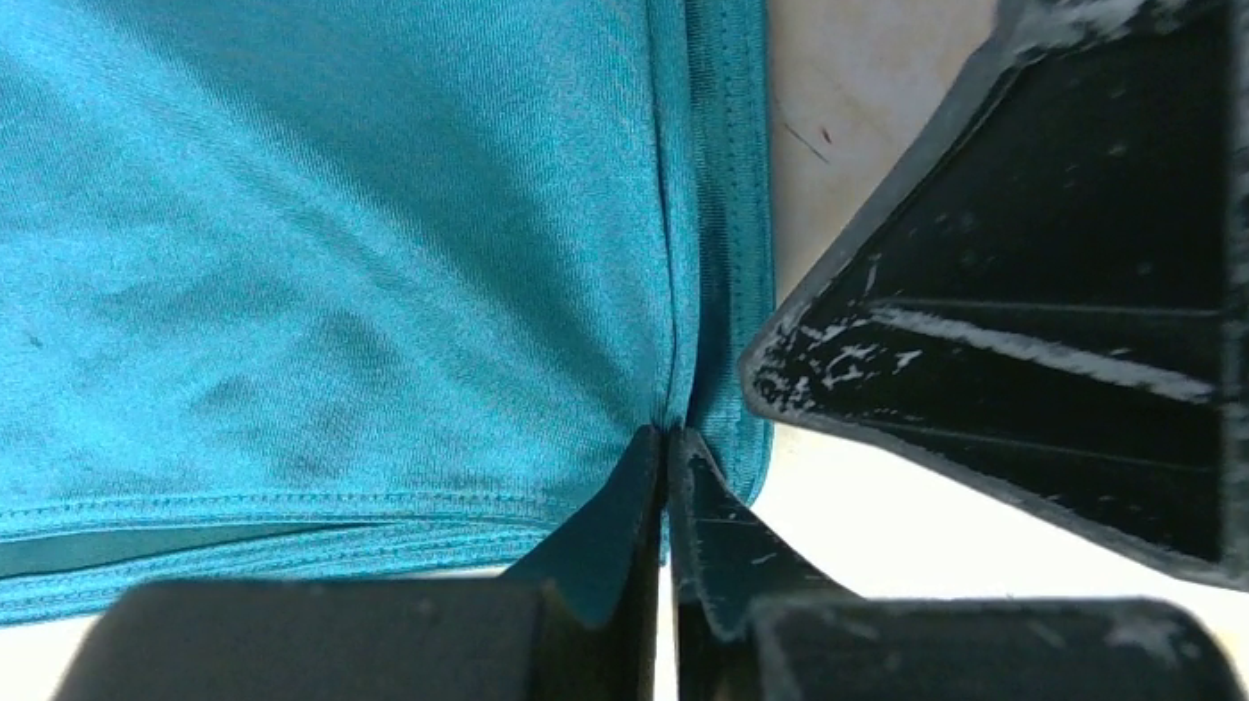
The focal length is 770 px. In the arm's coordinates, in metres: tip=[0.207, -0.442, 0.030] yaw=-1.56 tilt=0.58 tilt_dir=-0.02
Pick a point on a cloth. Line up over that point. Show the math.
Cloth: pixel (336, 173)
Spot straight below the gripper: (666, 428)
Gap right in the image ≈ -0.061 m
Gap up in the image ≈ 0.051 m
Image right, in the arm's axes = (cos(yaw), sin(yaw)) = (cos(-1.56), sin(-1.56)) = (0.011, -1.000)
Image up, in the arm's axes = (-sin(yaw), cos(yaw)) = (1.000, 0.011)
Move = gap right * image right + gap up * image up = -0.061 * (0.011, -1.000) + 0.051 * (1.000, 0.011) = (0.050, 0.062) m
Goal = tip + move = (0.207, -0.442) + (0.050, 0.062) = (0.257, -0.380) m
Length of the move = sqrt(0.050^2 + 0.062^2) = 0.080 m
Already lined up (within 0.02 m)? 0.080 >= 0.02, so no
